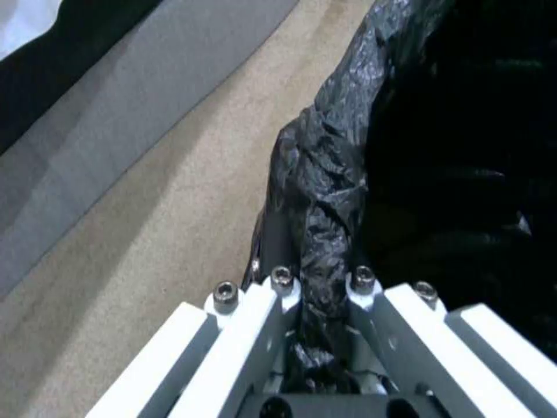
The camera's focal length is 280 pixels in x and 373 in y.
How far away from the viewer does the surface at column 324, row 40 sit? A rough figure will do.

73 cm

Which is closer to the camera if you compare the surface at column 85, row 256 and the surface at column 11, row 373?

The surface at column 11, row 373

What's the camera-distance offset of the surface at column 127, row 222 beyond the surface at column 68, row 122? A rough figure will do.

9 cm

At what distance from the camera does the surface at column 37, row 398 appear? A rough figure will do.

38 cm

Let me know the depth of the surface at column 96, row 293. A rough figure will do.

44 cm

